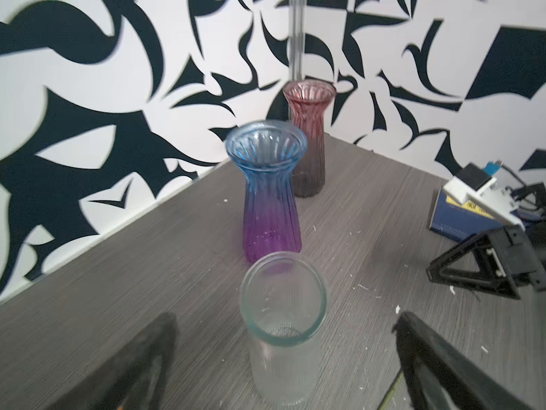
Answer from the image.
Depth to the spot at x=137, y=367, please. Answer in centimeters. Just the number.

8.2

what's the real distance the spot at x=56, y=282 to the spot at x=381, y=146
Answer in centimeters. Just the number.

81.5

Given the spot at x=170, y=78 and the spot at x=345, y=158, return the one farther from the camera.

spot at x=345, y=158

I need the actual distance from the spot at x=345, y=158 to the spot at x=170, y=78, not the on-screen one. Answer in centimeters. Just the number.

46.2

